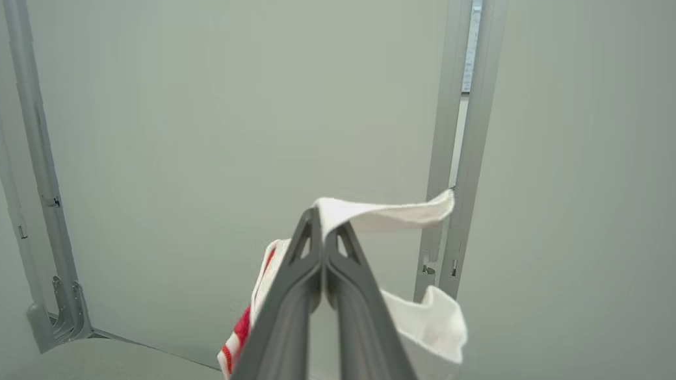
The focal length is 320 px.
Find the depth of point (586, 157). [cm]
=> 52.9 cm
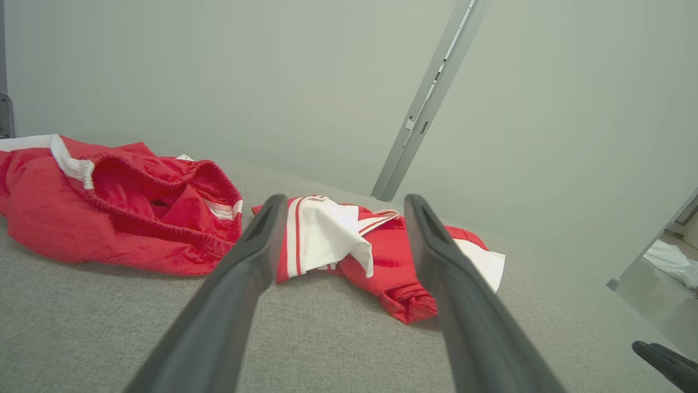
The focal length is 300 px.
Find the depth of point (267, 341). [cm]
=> 23.4 cm
